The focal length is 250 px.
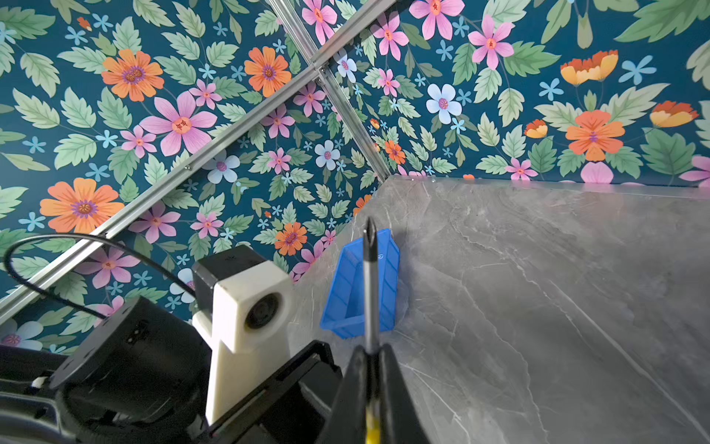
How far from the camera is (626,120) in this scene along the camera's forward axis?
343 mm

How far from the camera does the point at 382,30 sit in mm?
519

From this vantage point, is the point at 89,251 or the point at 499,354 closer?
the point at 499,354

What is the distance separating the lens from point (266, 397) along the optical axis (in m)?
0.140

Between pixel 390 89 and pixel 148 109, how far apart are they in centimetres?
55.0

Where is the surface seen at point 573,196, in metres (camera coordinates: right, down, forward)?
(0.339, -0.028, 0.418)

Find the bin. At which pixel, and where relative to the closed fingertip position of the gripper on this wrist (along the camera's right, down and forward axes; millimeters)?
(344,303), offset (-54, 127, 432)

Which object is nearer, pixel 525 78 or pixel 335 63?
pixel 525 78

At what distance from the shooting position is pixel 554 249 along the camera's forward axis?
1.229 ft

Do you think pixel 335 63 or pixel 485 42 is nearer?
pixel 485 42

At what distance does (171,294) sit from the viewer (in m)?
0.620

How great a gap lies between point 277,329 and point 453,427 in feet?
0.945

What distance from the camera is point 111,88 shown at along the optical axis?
1.667ft

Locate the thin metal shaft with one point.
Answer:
(370, 288)

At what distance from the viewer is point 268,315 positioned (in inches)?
4.97

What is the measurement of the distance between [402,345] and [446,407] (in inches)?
4.14

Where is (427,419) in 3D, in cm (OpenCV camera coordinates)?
(7.2, 24.5, 31.7)

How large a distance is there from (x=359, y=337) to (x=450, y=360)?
0.585ft

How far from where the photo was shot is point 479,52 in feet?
1.391
